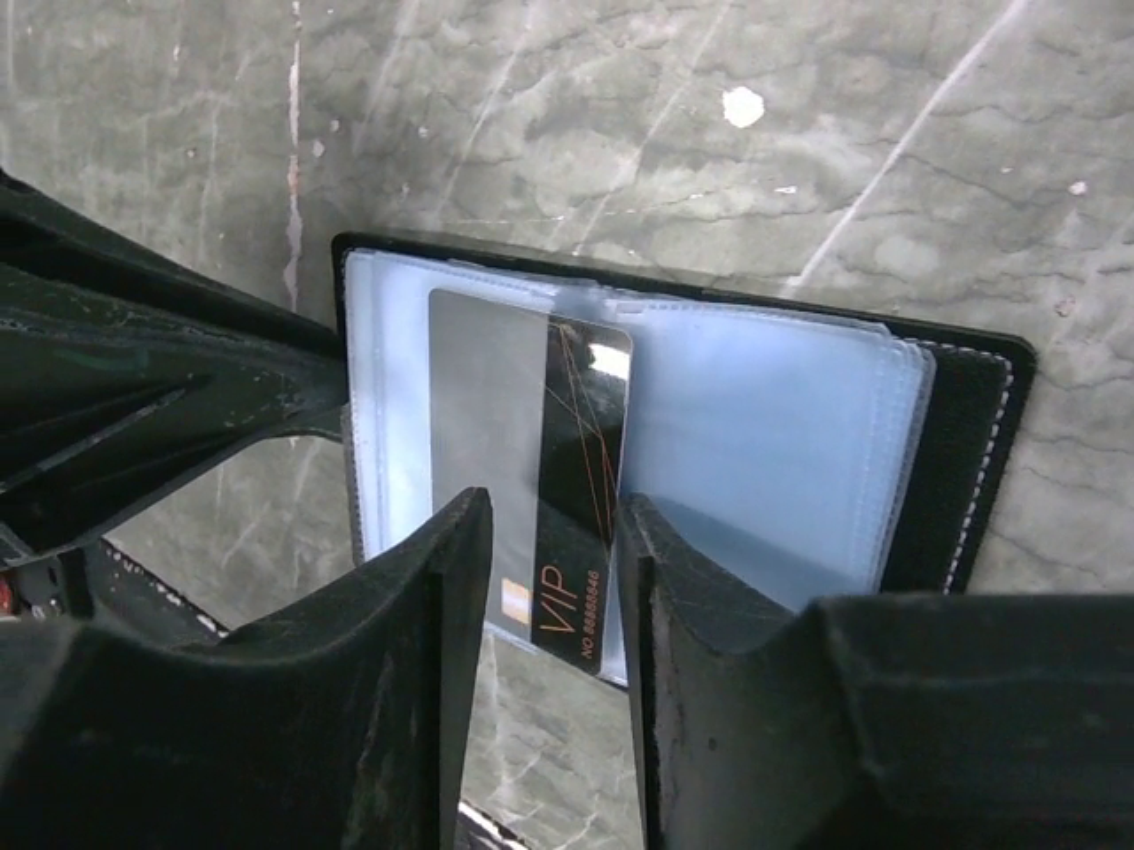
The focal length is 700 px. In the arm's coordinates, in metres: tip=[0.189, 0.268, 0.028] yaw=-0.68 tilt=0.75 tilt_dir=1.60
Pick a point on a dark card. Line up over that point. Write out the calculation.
Dark card: pixel (571, 464)
Where the gripper would land: (579, 489)
Error right in the picture ≈ -0.002 m
Error up in the picture ≈ 0.005 m
Picture right, in the arm's axes = (cos(yaw), sin(yaw)) = (cos(-0.68), sin(-0.68)) = (0.778, -0.629)
Picture up, in the arm's axes = (-sin(yaw), cos(yaw)) = (0.629, 0.778)
Move = error right * picture right + error up * picture up = -0.002 * (0.778, -0.629) + 0.005 * (0.629, 0.778) = (0.002, 0.005) m
Target = tip + move = (0.189, 0.268) + (0.002, 0.005) = (0.191, 0.273) m
Distance to move = sqrt(0.002^2 + 0.005^2) = 0.005 m
Lined up before moving (within 0.02 m)? 0.005 < 0.02, so yes
